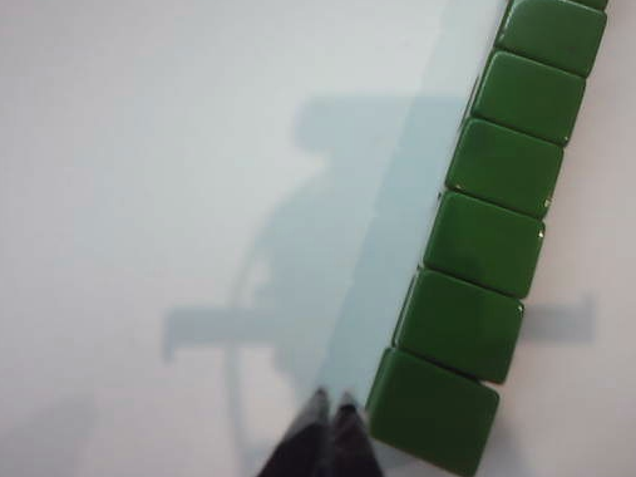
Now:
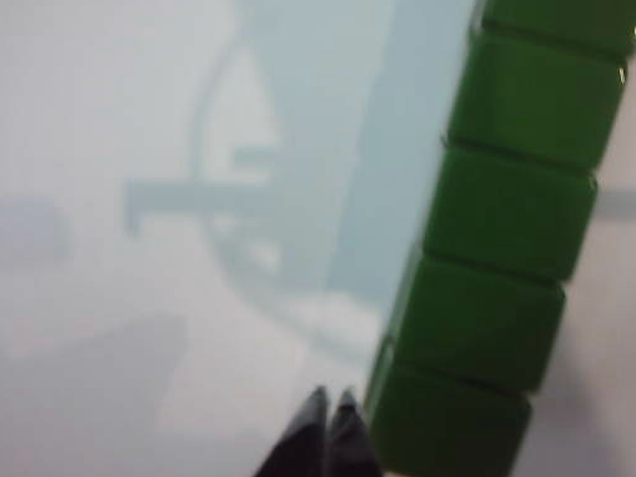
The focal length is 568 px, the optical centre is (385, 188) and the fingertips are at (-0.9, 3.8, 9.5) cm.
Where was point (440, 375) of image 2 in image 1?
[431, 362]
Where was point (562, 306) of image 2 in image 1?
[521, 319]
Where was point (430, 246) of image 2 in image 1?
[428, 261]
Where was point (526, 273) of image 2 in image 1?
[496, 288]
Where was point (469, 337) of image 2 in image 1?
[454, 333]
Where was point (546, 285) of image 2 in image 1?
[511, 297]
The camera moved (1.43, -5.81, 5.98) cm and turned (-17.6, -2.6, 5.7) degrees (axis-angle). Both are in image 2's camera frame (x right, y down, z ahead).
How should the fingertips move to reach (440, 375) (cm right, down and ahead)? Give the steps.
Same point in image 1: (431, 362)
Lens distortion: small
Corrected for the turn = (431, 362) rotated by (17.6, 2.6, -5.7) degrees = (463, 177)
Disparity in y = 177 - 375 = -198 px
Pixels from centre = 177 - 188 = -11 px
Depth = (focal length · move down - pixels from centre · move ahead) / disparity = (568 · (-5.81) - (-11) · 5.98) / (-198) = (-3300.08 - (-65.78)) / (-198) = -3234.3 / (-198) = 16.3 cm
Right of the camera = (x - centre x) · depth / focal length = (440 - 385) · 16.3 / 568 = 1.6 cm
Down from the camera = (y - centre y) · depth / focal length = (375 - 188) · 16.3 / 568 = 5.4 cm
Offset = (right, down, depth) - fingertips = (1.6, 5.4, 16.3) - (-0.9, 3.8, 9.5) = (2.5, 1.6, 6.8) cm
Between the fingers? no
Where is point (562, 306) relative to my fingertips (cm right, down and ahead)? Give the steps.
Same point in image 1: (521, 319)
Lens distortion: small
Corrected for the turn = (521, 319) rotated by (17.6, 2.6, -5.7) degrees = (549, 128)
Disparity in y = 128 - 306 = -178 px
Pixels from centre = 128 - 188 = -60 px
Depth = (focal length · move down - pixels from centre · move ahead) / disparity = (568 · (-5.81) - (-60) · 5.98) / (-178) = (-3300.08 - (-358.8)) / (-178) = -2941.28 / (-178) = 16.5 cm
Right of the camera = (x - centre x) · depth / focal length = (562 - 385) · 16.5 / 568 = 5.1 cm
Down from the camera = (y - centre y) · depth / focal length = (306 - 188) · 16.5 / 568 = 3.4 cm
Offset = (right, down, depth) - fingertips = (5.1, 3.4, 16.5) - (-0.9, 3.8, 9.5) = (6.0, -0.4, 7.0) cm
Between the fingers? no
